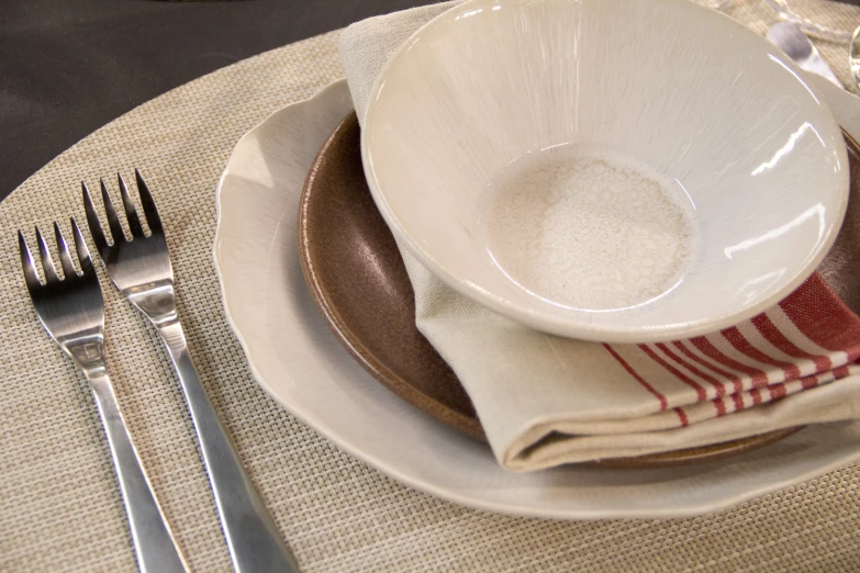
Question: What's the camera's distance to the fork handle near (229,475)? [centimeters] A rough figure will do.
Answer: 40 centimeters

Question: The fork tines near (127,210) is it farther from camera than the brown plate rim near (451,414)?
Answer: Yes

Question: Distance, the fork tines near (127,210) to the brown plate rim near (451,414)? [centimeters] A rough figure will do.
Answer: 16 centimeters

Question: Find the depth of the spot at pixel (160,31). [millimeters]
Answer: 606 millimeters

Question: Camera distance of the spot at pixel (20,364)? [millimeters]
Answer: 429 millimeters

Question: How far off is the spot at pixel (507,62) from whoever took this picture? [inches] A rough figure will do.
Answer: 18 inches

